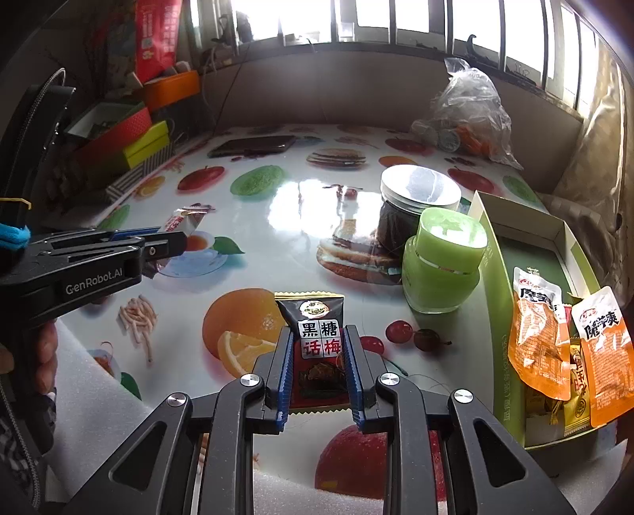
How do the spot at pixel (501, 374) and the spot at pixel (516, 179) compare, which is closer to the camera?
The spot at pixel (501, 374) is closer to the camera.
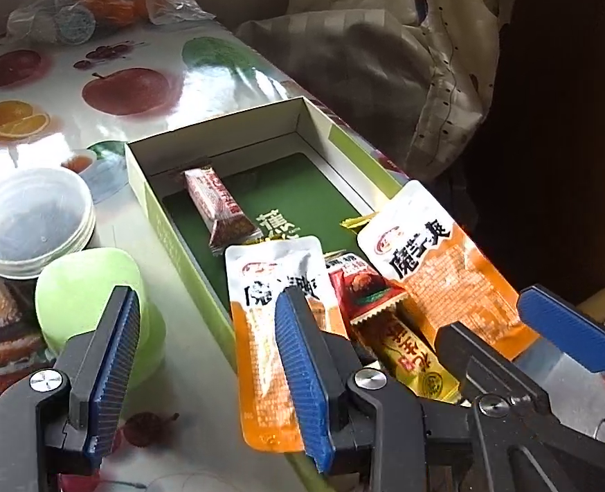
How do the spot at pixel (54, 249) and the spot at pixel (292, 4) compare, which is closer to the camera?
The spot at pixel (54, 249) is closer to the camera.
